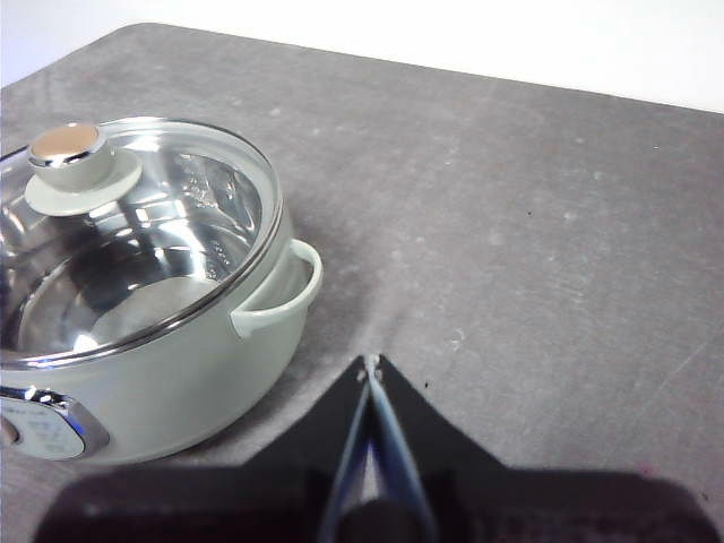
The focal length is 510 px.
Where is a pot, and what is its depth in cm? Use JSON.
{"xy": [171, 362], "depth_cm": 29.2}
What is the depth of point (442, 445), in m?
0.085
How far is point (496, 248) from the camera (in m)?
0.498
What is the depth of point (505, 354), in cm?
41.3
